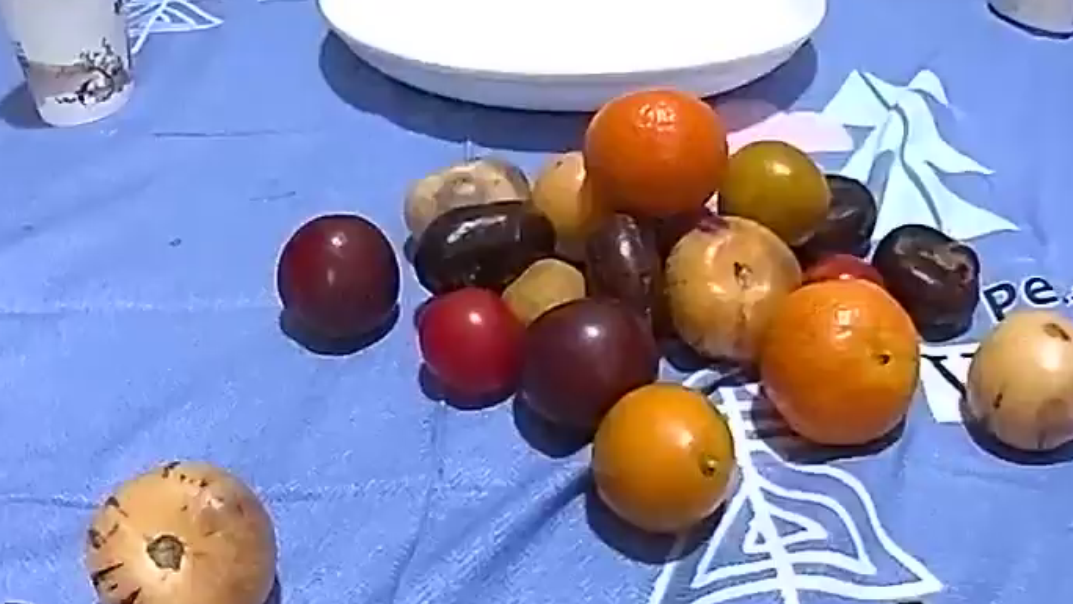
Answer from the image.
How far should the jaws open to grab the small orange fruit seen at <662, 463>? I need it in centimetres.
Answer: That'd be about 3.6 cm.
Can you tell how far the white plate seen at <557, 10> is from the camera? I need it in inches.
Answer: 20.0 in.
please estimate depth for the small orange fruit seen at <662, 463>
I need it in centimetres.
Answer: The small orange fruit seen at <662, 463> sits about 23.3 cm away.
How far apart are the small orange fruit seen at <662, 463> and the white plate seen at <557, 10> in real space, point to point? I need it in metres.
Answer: My estimate is 0.348 m.
